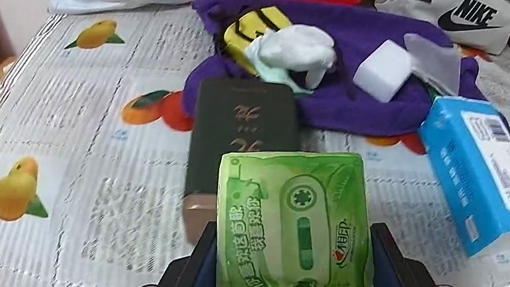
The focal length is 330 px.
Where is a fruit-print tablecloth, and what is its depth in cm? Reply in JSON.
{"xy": [49, 139], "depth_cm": 25.5}
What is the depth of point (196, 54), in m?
0.370
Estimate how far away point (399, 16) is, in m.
0.469
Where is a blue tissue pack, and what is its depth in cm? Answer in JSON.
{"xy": [482, 174], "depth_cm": 26.1}
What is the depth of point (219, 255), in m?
0.102
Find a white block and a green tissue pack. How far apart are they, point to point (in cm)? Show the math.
White block: at (383, 71), depth ≈ 36.1 cm
Green tissue pack: at (294, 249), depth ≈ 10.4 cm
Difference across the image ≈ 15.5 cm
Depth difference = 36.1 − 10.4 = 25.7 cm
Total distance = √(difference across the image² + depth difference²) = √(15.5² + 25.7²) = 30.0 cm
